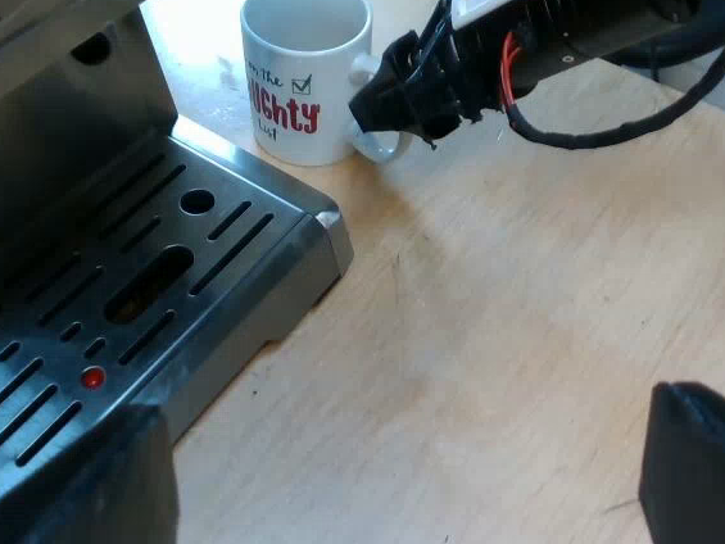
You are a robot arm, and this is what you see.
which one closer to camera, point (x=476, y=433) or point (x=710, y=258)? Point (x=476, y=433)
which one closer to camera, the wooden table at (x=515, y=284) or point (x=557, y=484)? Point (x=557, y=484)
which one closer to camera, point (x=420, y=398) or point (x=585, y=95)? Point (x=420, y=398)
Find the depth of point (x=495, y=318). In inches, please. 18.2 in
